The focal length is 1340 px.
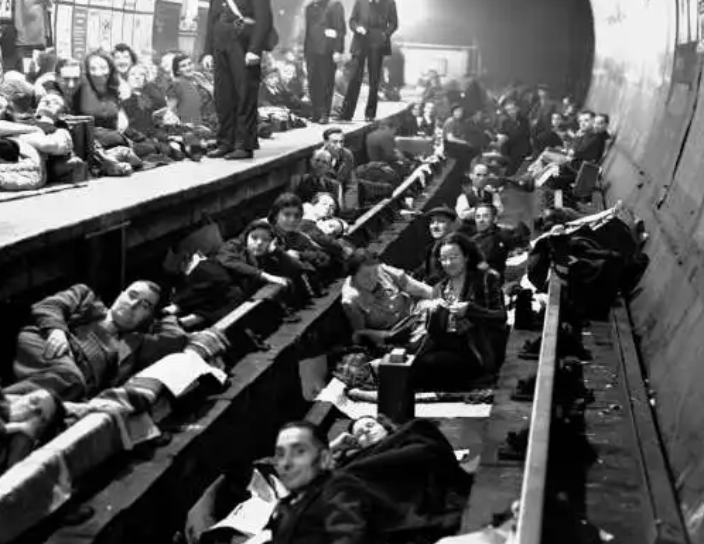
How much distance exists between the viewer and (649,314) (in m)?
9.28

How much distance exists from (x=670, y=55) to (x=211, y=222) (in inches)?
238

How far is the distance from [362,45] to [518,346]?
13530 millimetres

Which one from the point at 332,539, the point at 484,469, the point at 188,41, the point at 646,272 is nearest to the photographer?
the point at 332,539

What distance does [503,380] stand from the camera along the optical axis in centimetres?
872

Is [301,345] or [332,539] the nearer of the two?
[332,539]

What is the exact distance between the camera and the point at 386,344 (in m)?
10.6

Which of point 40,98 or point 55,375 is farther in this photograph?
point 40,98

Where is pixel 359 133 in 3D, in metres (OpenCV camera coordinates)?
(0.12, -2.15, 20.73)

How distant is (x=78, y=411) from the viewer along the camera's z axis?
7.16m

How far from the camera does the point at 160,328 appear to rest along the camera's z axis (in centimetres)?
899

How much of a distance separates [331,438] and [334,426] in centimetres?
48

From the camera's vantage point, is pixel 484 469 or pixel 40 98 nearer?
pixel 484 469

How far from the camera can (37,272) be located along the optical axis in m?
8.80

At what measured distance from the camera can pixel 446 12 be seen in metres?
32.4

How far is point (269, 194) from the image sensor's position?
49.6 ft

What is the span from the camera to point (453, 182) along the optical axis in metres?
22.5

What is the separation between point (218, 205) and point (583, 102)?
1942 centimetres

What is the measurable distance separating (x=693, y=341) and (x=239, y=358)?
3.75 m

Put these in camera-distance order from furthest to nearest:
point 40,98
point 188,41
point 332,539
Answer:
1. point 188,41
2. point 40,98
3. point 332,539

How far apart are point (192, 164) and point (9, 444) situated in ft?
26.3

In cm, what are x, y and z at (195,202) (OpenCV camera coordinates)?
(-141, -62, 1200)

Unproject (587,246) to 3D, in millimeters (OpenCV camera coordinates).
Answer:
(1829, -197, 10444)
